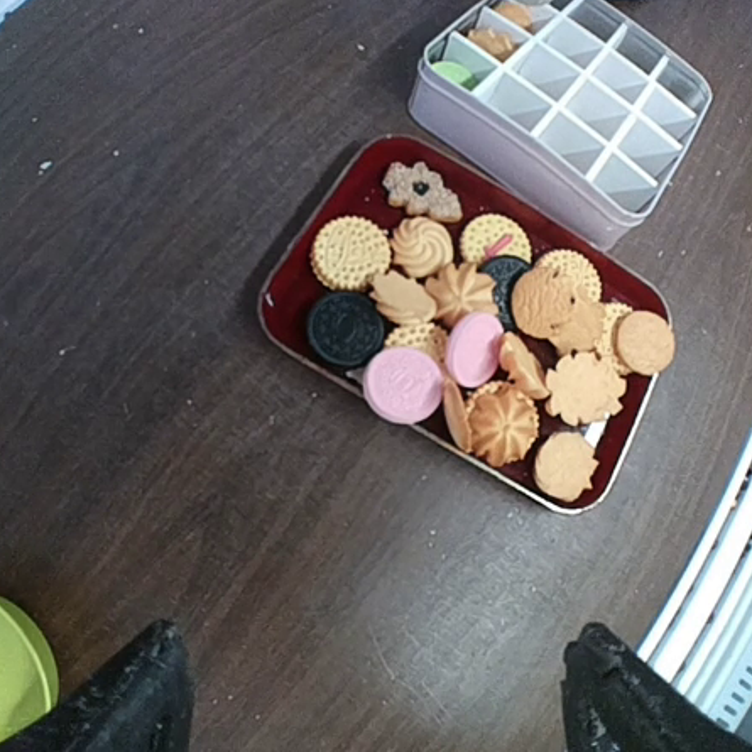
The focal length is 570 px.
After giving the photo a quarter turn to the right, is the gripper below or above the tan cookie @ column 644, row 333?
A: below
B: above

B

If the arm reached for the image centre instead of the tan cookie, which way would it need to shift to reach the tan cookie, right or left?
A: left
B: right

B

